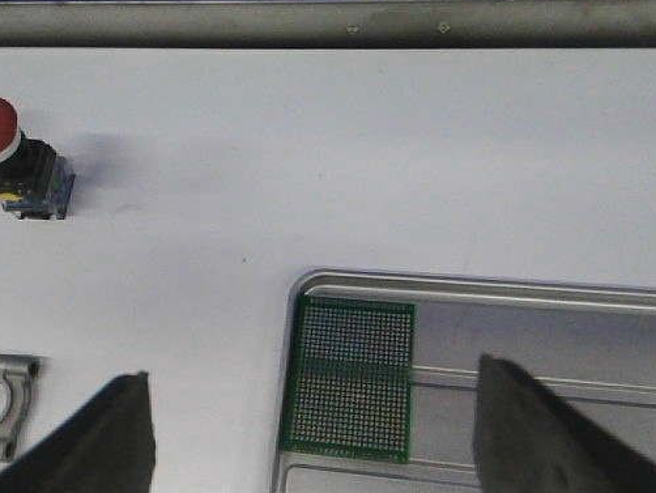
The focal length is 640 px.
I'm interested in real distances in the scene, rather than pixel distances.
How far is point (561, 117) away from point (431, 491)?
223mm

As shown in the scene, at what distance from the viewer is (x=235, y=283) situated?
0.354 metres

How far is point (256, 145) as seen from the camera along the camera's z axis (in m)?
0.391

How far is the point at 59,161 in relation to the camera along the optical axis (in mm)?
372

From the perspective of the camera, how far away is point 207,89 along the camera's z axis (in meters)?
0.412

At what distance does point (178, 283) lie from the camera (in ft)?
1.170

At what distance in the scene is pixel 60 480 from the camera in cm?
7.8

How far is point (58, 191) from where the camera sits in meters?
0.371

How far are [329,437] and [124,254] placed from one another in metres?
0.156

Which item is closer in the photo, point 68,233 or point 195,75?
point 68,233

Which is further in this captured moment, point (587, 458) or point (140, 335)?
point (140, 335)

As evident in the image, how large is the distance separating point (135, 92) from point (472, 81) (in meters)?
0.215

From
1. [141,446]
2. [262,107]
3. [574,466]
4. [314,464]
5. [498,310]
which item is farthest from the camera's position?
[262,107]

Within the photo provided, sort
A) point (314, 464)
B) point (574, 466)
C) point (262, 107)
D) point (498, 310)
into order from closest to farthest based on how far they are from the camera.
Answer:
point (574, 466)
point (314, 464)
point (498, 310)
point (262, 107)

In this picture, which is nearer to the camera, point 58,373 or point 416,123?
point 58,373

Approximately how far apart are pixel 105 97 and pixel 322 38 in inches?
5.78

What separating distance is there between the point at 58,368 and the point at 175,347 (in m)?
0.064

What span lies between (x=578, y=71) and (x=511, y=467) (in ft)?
1.144

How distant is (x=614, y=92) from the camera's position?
38.7cm

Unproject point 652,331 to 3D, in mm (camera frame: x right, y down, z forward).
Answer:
(158, 41, 324)

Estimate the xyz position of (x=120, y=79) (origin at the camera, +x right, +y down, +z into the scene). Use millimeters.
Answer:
(-137, -111, 421)

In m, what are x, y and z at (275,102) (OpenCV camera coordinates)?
(-0.033, -0.091, 0.404)

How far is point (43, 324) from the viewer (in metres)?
0.352
